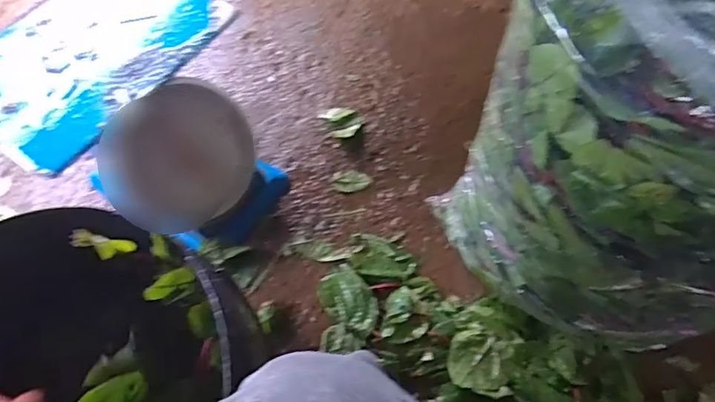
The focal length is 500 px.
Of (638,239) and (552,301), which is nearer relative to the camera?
(638,239)

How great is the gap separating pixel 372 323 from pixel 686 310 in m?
0.359

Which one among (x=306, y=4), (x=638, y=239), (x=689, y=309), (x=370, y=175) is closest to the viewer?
(x=638, y=239)

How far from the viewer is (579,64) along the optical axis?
34.5cm

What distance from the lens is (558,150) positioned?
40.0 cm

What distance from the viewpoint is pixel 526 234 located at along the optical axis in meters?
0.521

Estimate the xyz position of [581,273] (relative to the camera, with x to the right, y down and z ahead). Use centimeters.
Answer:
(21.6, 7.0, 48.6)

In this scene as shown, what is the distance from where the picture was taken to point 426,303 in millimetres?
700

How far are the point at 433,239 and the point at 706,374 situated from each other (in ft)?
1.234

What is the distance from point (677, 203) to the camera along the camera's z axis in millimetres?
356

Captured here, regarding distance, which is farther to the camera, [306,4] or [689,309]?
[306,4]

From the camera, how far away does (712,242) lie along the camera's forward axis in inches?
15.10

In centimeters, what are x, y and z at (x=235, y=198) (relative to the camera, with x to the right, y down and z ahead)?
(-18.1, -0.4, 74.8)

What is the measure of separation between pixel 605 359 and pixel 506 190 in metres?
0.296

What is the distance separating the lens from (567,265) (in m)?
0.491

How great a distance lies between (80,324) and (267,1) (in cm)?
80.6

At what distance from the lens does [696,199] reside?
34.2 centimetres

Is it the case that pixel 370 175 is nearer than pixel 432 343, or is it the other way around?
pixel 432 343

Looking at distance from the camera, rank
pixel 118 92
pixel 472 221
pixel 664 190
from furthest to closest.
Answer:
pixel 472 221 > pixel 118 92 > pixel 664 190

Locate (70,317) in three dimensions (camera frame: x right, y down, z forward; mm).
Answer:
(-262, 107, 460)

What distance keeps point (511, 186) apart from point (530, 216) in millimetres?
35

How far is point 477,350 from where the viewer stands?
65.5 cm

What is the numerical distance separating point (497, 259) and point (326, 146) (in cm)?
36.1
